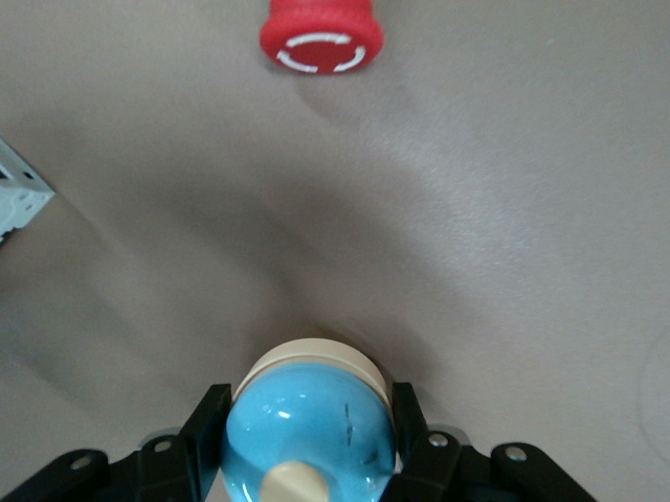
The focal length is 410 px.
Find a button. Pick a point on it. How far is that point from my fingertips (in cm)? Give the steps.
Where the fingertips would meet: at (310, 399), depth ≈ 16.4 cm
Button: at (327, 37), depth ≈ 11.7 cm
Forward = object depth − fingertip depth = 11.7 − 16.4 = -4.7 cm
Right of the fingertips ≈ 0.8 cm
Down from the fingertips ≈ -12.2 cm
Total distance = √(forward² + right² + down²) = √((-4.7)² + 0.8² + (-12.2)²) = 13.1 cm
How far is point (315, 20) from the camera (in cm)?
11.2
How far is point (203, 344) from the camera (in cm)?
16.2
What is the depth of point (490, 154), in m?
0.146
